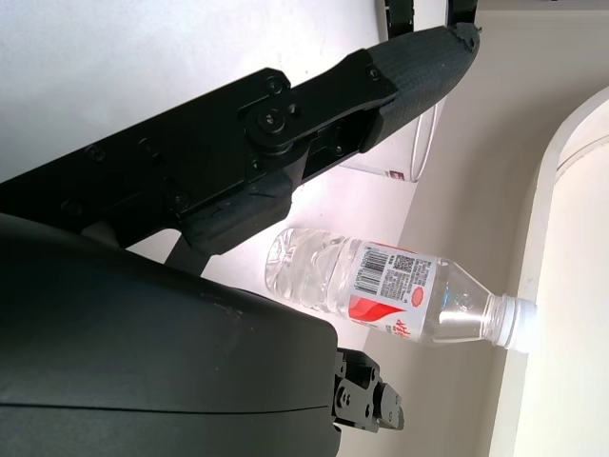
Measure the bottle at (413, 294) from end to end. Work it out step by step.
True span: about 17.4 cm
Edge pixels: (270, 248), (533, 333)
Apparent span = sqrt((533 - 270)^2 + (333 - 248)^2) = 276 px
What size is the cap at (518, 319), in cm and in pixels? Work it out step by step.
True span: about 3.0 cm
Edge pixels: (515, 350), (521, 299)
Apparent span = sqrt((521 - 515)^2 + (350 - 299)^2) = 51 px
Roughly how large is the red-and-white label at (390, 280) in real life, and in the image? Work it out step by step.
True span: about 5.1 cm
Edge pixels: (380, 328), (398, 249)
Apparent span = sqrt((398 - 380)^2 + (328 - 249)^2) = 81 px
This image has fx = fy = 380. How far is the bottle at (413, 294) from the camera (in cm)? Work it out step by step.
Distance = focal length * true span / apparent span = 380 * 17.4 / 276 = 24.0 cm
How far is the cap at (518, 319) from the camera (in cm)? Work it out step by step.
Distance = focal length * true span / apparent span = 380 * 3.0 / 51 = 22.4 cm
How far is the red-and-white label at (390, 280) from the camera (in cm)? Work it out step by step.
Distance = focal length * true span / apparent span = 380 * 5.1 / 81 = 23.9 cm
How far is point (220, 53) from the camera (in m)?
0.174
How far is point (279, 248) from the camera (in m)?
0.266
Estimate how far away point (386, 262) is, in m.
0.236
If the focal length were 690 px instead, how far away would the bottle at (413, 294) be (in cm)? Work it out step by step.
Distance = focal length * true span / apparent span = 690 * 17.4 / 276 = 43.5 cm
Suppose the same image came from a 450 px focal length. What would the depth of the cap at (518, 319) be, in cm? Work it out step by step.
Distance = focal length * true span / apparent span = 450 * 3.0 / 51 = 26.5 cm
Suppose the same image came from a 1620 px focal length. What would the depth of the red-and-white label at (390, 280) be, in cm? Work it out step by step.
Distance = focal length * true span / apparent span = 1620 * 5.1 / 81 = 102.0 cm
